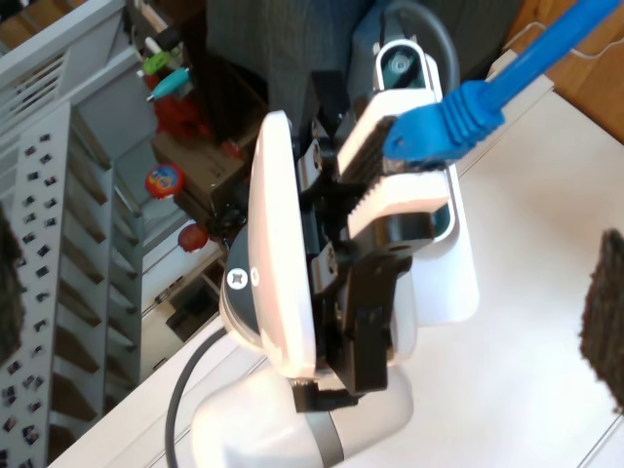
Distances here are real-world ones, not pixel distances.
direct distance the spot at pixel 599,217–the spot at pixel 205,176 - 2.11 meters
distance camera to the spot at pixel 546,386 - 1.56 meters
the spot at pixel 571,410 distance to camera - 1.54 meters
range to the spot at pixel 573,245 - 1.75 meters
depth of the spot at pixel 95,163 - 3.71 meters
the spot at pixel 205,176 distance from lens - 3.29 meters
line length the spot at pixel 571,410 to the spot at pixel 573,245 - 0.48 meters
